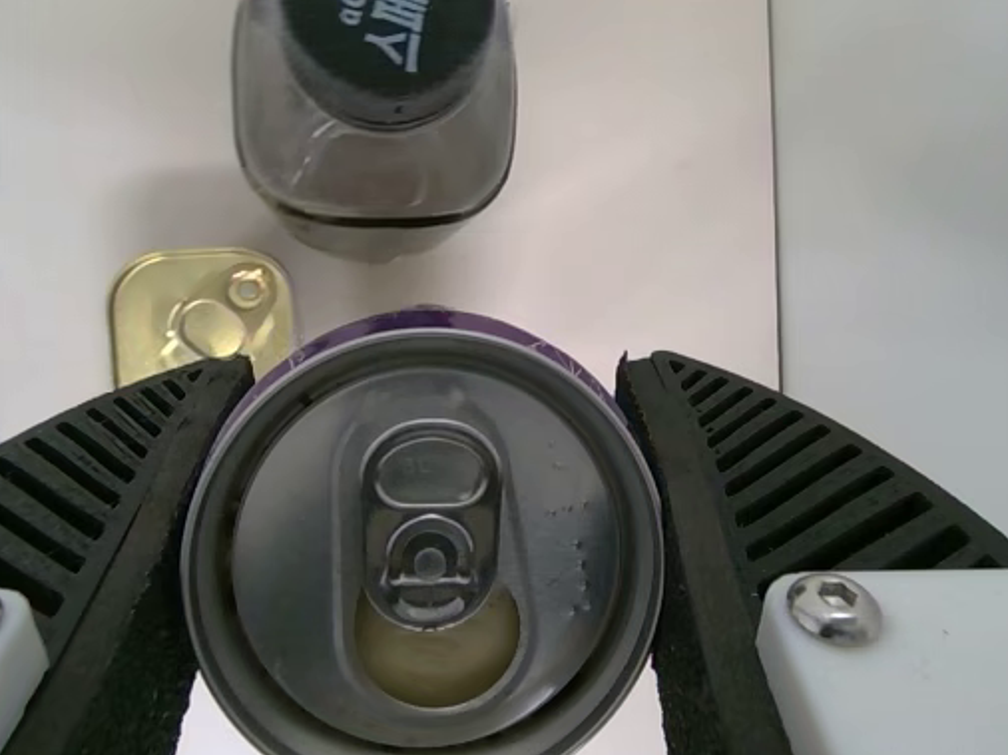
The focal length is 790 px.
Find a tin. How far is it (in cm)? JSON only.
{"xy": [184, 307], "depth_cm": 23.9}
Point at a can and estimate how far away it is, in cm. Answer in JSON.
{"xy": [423, 576], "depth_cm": 8.7}
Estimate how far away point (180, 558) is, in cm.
8.6
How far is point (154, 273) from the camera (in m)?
0.237
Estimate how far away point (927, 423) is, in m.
0.252
